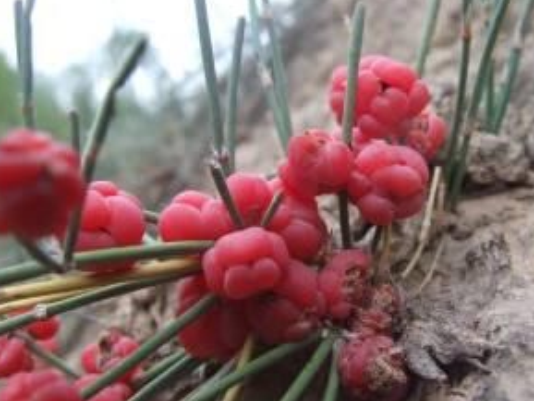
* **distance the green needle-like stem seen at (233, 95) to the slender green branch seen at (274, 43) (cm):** 1.3
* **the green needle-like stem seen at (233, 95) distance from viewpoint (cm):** 12.2
